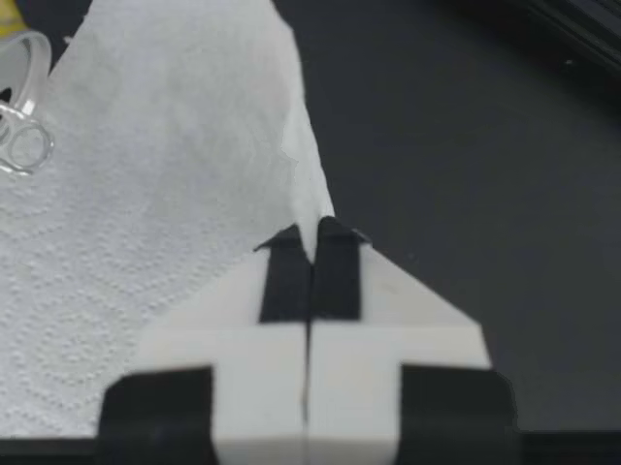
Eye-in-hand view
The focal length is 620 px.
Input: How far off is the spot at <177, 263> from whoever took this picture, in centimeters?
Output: The camera is 19.4 cm from the spot at <177, 263>.
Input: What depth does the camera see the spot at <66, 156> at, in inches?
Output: Its depth is about 7.6 in.
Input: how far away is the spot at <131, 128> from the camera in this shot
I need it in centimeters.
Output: Its depth is about 20.1 cm.
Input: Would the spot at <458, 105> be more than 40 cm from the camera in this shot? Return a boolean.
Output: false
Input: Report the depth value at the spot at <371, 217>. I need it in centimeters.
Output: Estimated at 22.0 cm.
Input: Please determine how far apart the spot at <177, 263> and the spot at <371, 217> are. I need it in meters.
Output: Best guess: 0.070 m.
